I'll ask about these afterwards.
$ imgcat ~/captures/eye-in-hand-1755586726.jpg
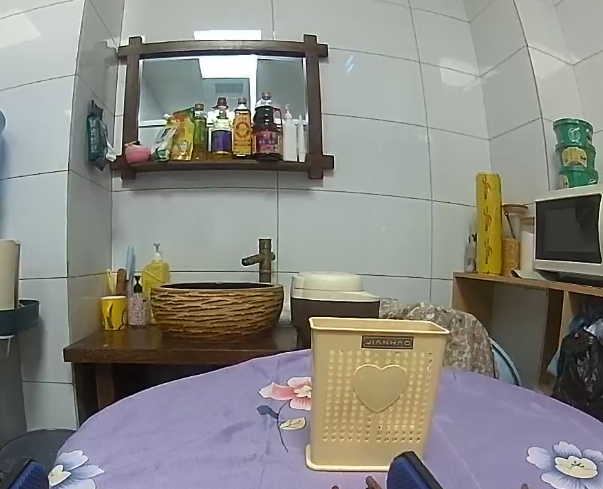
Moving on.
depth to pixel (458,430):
51 centimeters
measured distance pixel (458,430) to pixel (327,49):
143 centimeters
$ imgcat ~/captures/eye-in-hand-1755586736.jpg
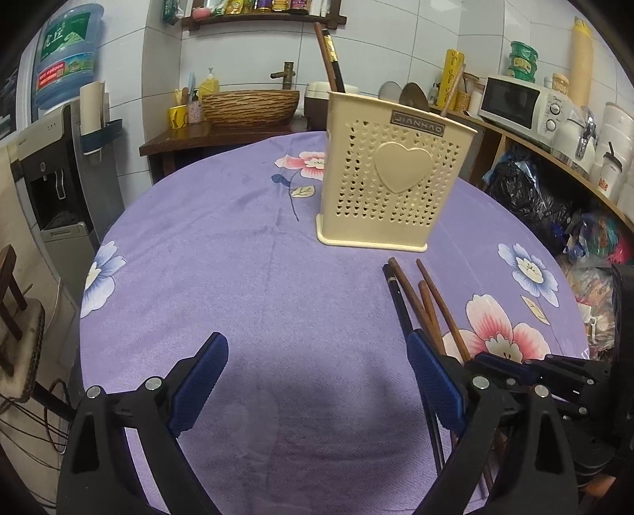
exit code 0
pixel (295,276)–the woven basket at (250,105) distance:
71 centimeters
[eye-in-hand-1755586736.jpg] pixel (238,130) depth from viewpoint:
71 centimeters
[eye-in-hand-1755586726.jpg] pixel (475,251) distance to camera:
150 centimeters
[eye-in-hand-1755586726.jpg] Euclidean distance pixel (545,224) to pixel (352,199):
69 centimeters
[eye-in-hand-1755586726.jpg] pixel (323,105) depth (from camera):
155 centimeters
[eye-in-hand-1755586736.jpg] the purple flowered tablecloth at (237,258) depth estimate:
23 centimeters
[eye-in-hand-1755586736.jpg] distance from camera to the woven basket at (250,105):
65 centimeters
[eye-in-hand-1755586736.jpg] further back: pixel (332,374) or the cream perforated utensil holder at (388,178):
the cream perforated utensil holder at (388,178)
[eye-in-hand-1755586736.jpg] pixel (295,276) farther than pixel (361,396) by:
8 centimeters
